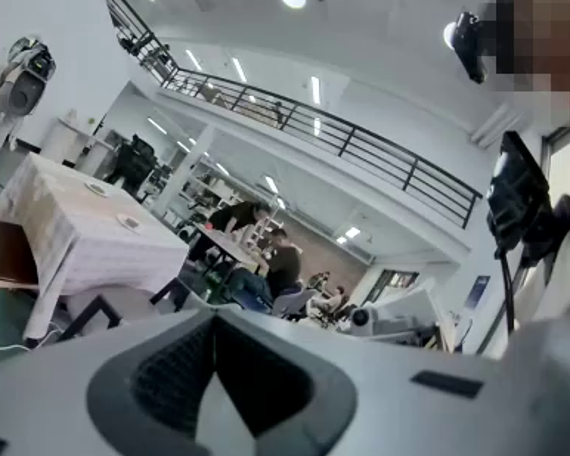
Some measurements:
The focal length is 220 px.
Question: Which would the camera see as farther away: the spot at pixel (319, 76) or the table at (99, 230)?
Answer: the spot at pixel (319, 76)

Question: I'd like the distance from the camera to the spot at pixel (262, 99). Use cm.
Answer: approximately 448.8 cm

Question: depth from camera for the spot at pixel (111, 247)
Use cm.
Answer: approximately 60.1 cm

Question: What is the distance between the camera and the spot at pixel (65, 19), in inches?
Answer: approximately 48.9 in

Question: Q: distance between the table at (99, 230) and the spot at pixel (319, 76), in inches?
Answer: approximately 254.5 in

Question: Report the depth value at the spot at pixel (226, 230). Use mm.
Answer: approximately 2732 mm

